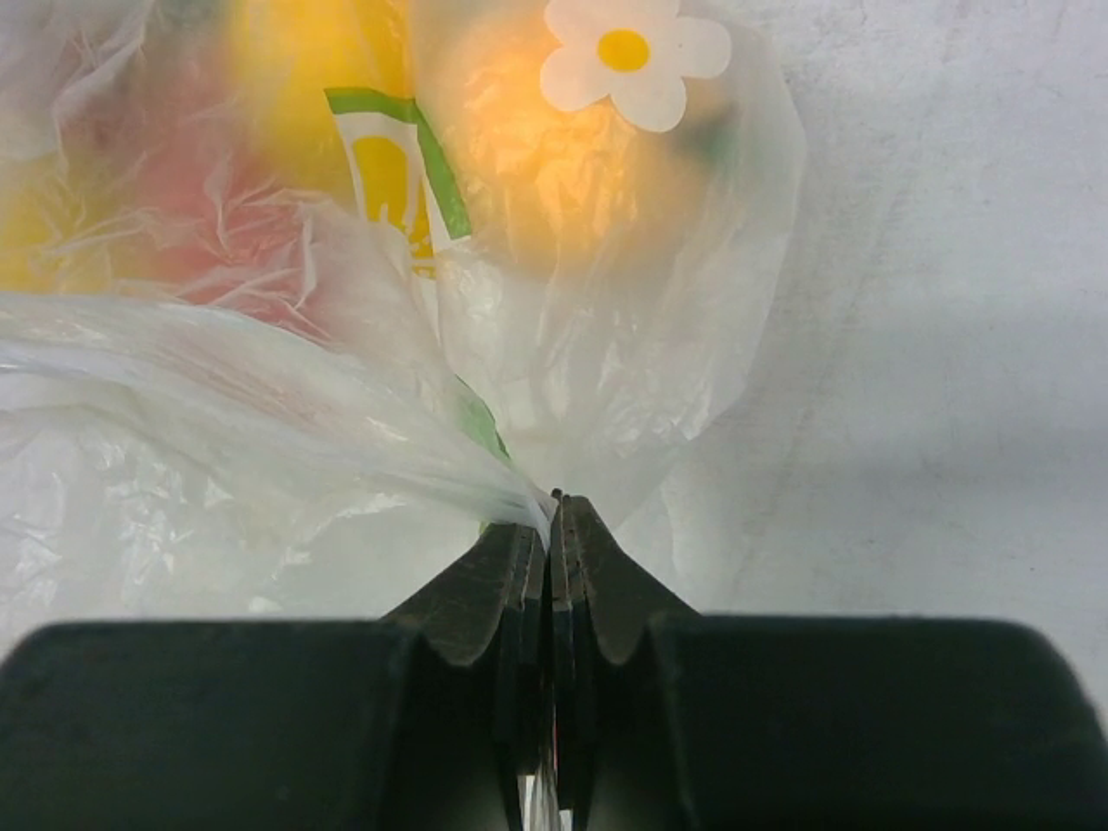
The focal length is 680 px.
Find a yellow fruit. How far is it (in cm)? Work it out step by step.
Location: (582, 194)
Edges: (431, 64), (656, 260)
Span in pixels = √((656 − 431)² + (260 − 64)²) = 298 px
Actual span ≈ 11.0 cm
Depth = focal length × actual span ÷ span in pixels = 680 × 11.0 ÷ 298 = 25.1 cm
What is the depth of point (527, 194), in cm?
25.2
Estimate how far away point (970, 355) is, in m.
0.21
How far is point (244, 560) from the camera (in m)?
0.33
